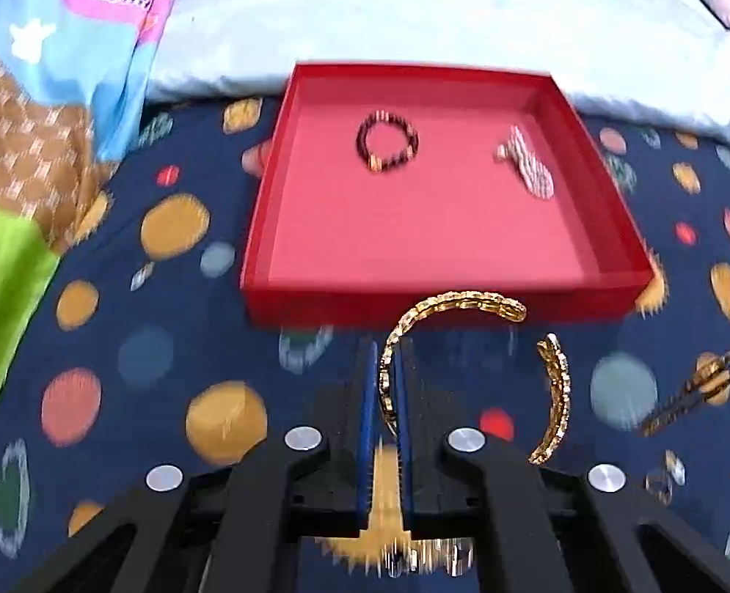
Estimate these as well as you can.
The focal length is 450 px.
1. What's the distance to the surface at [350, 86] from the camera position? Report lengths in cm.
around 37.4 cm
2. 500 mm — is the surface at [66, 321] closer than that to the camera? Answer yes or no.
yes
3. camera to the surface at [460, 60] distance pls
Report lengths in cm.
around 39.2 cm
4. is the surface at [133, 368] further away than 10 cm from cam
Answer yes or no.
yes
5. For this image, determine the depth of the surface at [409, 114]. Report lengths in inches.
around 15.2 in
